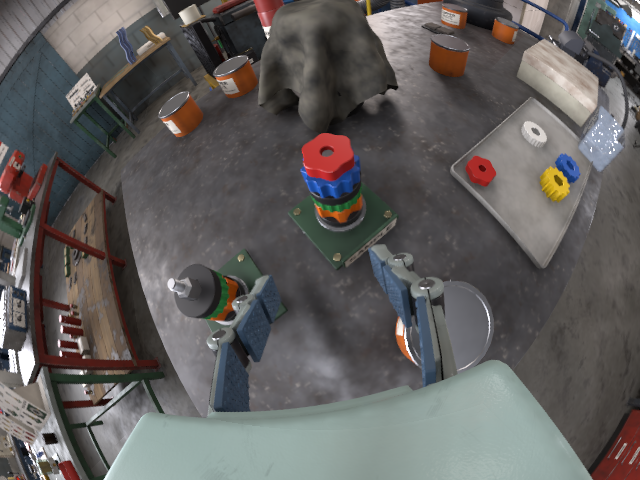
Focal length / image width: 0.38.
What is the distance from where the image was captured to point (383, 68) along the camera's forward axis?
277 millimetres

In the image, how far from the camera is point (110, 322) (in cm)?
115.0

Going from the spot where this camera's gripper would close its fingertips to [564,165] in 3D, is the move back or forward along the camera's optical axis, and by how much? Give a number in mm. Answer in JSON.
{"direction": "forward", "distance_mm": 95}

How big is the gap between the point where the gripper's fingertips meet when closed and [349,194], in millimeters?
104

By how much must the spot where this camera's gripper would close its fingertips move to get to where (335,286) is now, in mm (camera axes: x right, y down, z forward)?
(17, 26, 132)

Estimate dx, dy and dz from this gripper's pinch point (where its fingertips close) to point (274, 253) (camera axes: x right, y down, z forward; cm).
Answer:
(-6.5, -1.4, 16.3)

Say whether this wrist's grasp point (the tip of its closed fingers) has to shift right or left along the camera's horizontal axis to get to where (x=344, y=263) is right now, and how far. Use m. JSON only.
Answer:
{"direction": "right", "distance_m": 0.027}

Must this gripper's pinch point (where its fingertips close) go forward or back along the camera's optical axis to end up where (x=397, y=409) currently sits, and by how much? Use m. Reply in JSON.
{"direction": "back", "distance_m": 0.132}

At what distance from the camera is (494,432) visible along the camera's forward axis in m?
0.022

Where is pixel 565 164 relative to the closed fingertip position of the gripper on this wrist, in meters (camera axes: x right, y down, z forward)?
(0.447, -0.171, 0.095)

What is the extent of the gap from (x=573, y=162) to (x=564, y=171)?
1.81 inches

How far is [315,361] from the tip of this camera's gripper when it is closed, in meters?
0.155

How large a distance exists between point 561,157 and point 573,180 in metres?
0.049

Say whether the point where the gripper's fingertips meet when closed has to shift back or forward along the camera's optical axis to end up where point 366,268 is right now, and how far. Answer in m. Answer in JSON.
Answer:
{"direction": "forward", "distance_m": 0.132}

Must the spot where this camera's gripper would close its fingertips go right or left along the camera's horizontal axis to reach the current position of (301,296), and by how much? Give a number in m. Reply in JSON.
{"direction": "left", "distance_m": 0.026}

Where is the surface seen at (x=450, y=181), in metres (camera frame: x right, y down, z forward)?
(0.196, -0.088, 0.320)

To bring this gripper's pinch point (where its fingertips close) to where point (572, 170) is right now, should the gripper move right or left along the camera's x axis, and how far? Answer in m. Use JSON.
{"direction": "right", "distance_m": 0.461}

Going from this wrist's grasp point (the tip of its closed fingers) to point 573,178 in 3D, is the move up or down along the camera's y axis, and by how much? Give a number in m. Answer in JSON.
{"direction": "up", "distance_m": 0.144}

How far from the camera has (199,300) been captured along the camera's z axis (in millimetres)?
221

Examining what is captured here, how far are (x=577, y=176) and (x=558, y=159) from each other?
5.0cm
